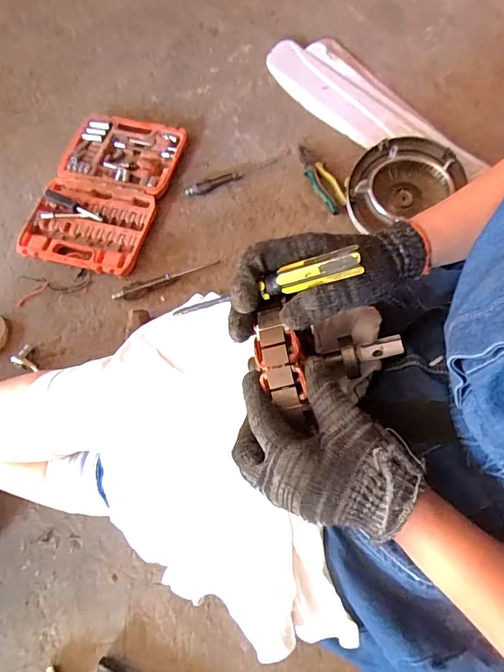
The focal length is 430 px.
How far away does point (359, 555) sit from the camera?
0.357 metres

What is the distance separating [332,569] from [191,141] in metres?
0.868

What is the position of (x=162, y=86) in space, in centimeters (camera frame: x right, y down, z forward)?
(-21.1, -58.6, 100.2)

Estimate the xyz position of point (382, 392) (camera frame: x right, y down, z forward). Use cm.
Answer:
(11.1, 4.8, 36.7)

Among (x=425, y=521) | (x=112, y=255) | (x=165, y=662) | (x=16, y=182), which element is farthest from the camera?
(x=16, y=182)

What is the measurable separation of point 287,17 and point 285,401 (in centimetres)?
116.3

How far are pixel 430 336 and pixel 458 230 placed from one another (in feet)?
0.299

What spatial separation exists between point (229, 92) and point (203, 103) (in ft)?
0.219

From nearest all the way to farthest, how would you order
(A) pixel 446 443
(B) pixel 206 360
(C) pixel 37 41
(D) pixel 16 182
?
(A) pixel 446 443 < (B) pixel 206 360 < (D) pixel 16 182 < (C) pixel 37 41

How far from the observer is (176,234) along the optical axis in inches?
34.16

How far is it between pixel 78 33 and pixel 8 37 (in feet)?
0.572

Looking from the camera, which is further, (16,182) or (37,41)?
(37,41)

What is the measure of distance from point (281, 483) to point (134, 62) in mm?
1107

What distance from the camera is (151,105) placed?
0.980 meters

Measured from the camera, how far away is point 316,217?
0.883 m

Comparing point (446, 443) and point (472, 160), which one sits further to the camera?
point (472, 160)

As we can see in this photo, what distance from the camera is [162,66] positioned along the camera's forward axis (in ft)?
3.357

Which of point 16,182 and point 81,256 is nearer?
point 81,256

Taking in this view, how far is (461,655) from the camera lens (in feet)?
1.034

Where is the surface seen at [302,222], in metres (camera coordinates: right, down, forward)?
(0.103, -0.234, 0.879)

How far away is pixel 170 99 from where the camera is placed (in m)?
0.991

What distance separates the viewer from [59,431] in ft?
1.743

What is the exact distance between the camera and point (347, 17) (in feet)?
3.574
